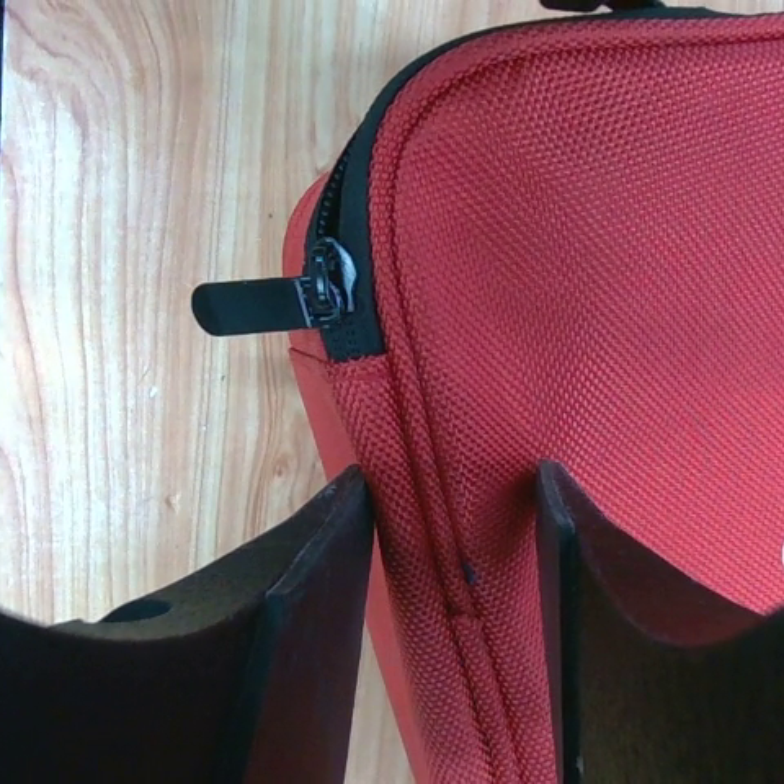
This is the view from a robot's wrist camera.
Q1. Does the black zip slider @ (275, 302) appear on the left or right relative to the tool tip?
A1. left

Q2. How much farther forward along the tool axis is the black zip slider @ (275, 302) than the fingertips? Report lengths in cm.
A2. 1.0

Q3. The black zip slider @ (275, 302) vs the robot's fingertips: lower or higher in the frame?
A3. higher

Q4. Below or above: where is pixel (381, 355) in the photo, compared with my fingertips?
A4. above

